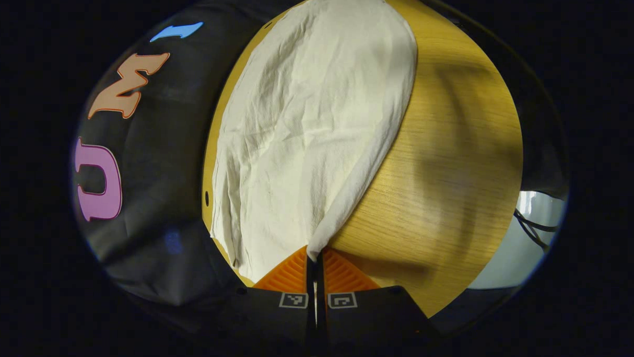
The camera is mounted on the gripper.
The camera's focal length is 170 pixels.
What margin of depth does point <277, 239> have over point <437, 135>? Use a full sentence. The additional distance from the camera to point <277, 239>, beyond point <437, 135>, is 91 mm.
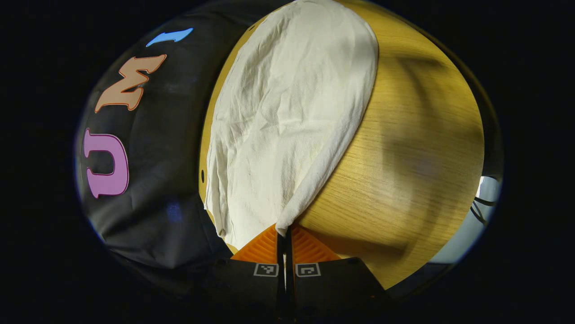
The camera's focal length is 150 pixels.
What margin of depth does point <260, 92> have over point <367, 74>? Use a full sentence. The additional distance from the camera to point <260, 92>, beyond point <367, 74>, is 89 mm.
